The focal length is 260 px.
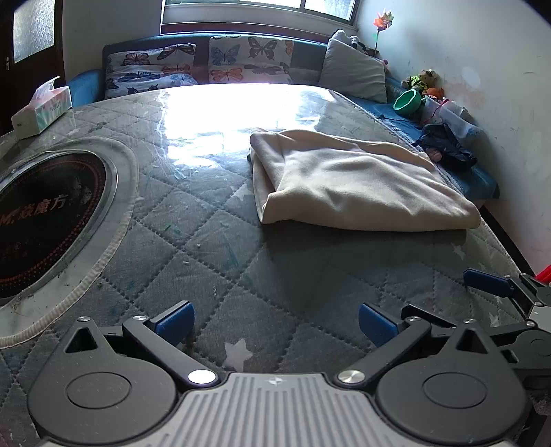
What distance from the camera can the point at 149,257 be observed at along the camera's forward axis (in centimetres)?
17.5

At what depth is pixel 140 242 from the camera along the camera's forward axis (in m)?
0.181

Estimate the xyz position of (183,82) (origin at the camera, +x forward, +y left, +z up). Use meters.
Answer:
(1.241, 0.564, 0.958)

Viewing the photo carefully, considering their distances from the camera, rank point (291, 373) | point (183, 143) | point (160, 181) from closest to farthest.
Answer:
point (291, 373) → point (160, 181) → point (183, 143)

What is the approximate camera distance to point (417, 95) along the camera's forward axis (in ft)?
4.735

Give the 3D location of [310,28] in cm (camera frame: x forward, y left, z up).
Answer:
(193.8, -34.2, 221.1)

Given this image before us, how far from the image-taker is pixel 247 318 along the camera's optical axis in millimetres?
159

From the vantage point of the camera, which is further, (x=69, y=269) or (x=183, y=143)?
(x=183, y=143)

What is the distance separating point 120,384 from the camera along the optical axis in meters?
0.049

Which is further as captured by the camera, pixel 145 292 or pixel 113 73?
pixel 113 73

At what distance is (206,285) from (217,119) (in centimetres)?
27.3

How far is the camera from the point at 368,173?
25.4 cm

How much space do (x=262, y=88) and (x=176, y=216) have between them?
0.419m

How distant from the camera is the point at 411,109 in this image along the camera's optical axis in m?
1.513

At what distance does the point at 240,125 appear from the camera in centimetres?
33.5

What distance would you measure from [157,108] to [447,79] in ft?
7.110

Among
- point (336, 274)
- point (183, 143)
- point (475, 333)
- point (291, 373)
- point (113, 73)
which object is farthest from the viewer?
point (113, 73)

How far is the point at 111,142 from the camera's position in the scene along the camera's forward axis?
272mm

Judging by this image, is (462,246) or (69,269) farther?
(462,246)

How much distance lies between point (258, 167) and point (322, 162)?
0.067m

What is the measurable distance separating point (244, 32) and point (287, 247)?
2083 millimetres

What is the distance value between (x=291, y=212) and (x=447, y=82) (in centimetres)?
220.9

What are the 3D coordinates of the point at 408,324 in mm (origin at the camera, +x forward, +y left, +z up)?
(91, -54, -34)
